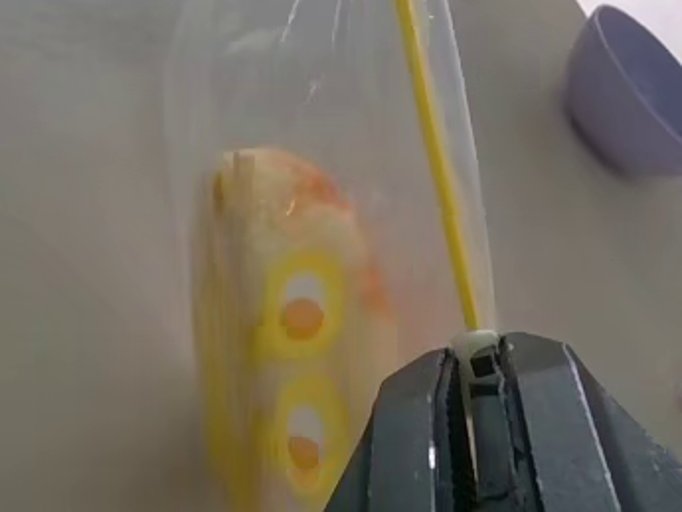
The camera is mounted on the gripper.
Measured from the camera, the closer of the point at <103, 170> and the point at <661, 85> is the point at <103, 170>.
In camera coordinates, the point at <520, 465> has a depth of 6.9 cm.
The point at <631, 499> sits 6.3 cm from the camera.
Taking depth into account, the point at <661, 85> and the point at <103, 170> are 48.1 cm apart.
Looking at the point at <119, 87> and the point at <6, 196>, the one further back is the point at <119, 87>.
